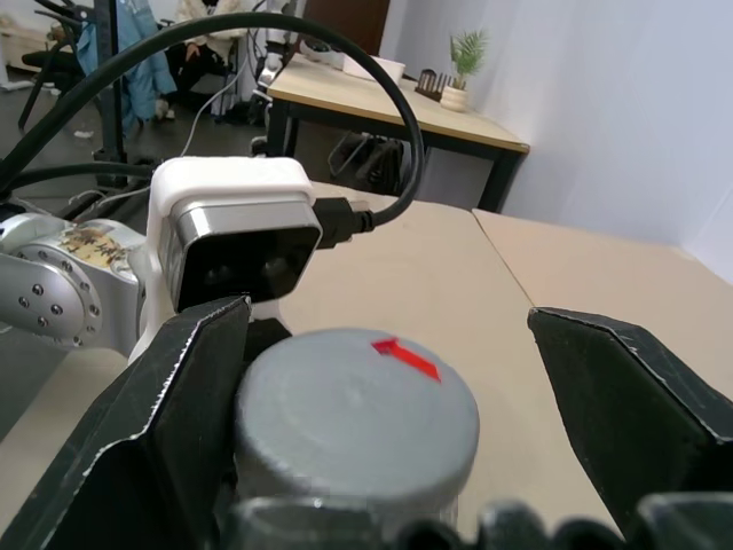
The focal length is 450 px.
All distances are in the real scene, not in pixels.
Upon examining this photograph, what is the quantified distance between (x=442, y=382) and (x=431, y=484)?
0.03 metres

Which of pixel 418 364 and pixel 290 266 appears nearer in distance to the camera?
pixel 418 364

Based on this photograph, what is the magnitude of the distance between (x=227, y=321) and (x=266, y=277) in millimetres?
65

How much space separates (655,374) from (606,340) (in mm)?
10

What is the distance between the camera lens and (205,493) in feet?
0.22

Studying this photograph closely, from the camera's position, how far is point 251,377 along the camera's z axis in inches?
3.36

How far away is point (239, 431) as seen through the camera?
7.7cm

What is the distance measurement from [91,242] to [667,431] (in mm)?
232

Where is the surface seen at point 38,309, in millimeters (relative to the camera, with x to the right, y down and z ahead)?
(-147, 16, 205)

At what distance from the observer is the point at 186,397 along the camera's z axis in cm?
6.4

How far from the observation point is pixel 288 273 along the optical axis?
15.2 cm

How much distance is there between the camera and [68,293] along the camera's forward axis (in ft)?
0.66

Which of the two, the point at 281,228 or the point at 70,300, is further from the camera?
the point at 70,300

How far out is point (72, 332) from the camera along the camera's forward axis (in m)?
0.21

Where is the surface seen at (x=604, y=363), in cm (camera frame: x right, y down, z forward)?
(4.1, 1.5, 7.6)

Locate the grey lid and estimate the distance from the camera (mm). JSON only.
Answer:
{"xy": [356, 414], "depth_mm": 81}

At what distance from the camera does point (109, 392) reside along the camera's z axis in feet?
0.21

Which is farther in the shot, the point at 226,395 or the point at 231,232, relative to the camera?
the point at 231,232
